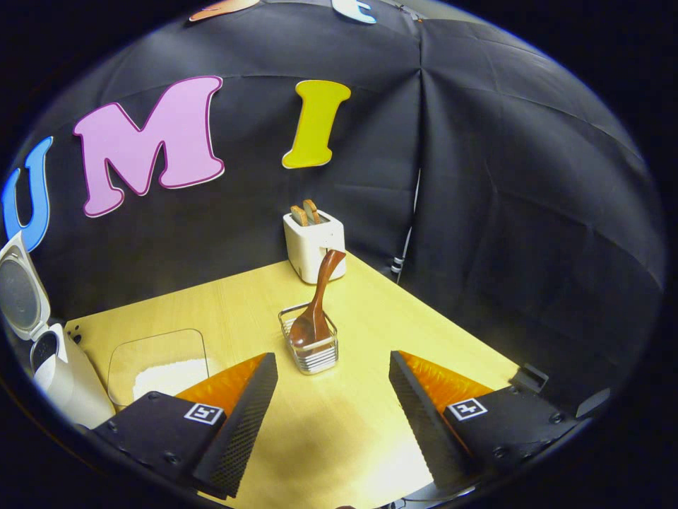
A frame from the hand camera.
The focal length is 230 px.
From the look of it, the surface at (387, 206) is 30 inches from the camera.
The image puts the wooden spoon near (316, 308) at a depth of 14 inches.
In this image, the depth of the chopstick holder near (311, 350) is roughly 12 inches.
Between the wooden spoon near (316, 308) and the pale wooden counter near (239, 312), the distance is 10 inches.
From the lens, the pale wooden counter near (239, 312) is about 20 inches away.
